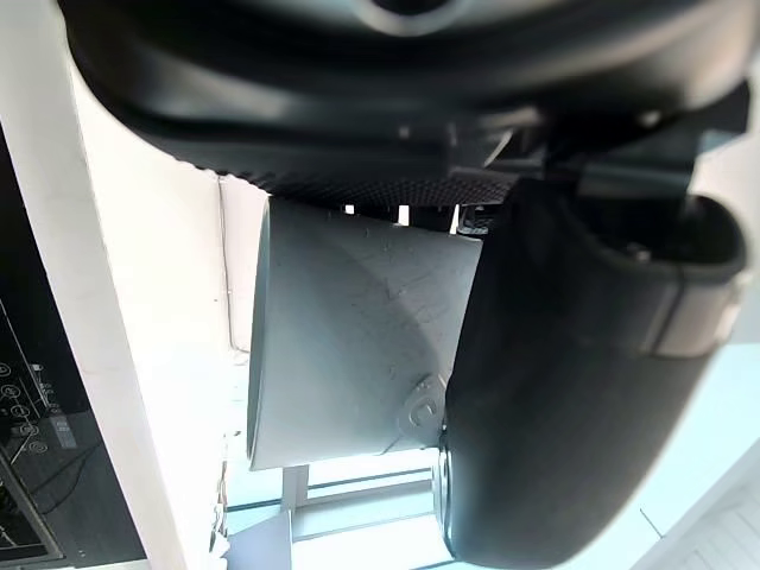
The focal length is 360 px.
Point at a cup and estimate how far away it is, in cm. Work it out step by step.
Location: (356, 344)
Edge pixels: (324, 458), (374, 220)
Span in the image = √((374 − 324)² + (458 − 220)²) = 243 px
Actual span ≈ 6.0 cm
Depth = focal length × actual span / span in the image = 360 × 6.0 / 243 = 8.9 cm
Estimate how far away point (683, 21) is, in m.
0.037
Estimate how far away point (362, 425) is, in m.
0.086
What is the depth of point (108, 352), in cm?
28.1
